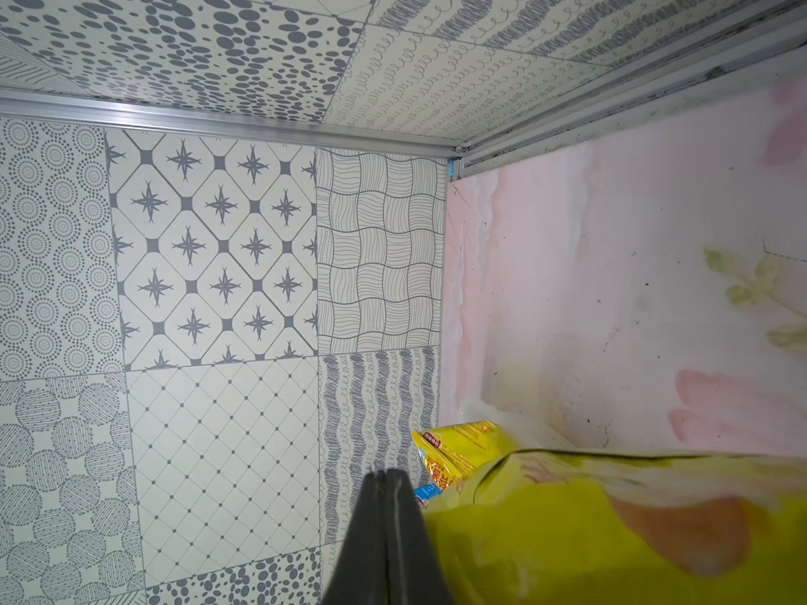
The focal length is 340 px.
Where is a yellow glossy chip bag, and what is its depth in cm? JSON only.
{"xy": [458, 448], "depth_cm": 34.7}
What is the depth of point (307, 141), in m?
0.628
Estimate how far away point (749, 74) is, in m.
0.260
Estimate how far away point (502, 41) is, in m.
0.342
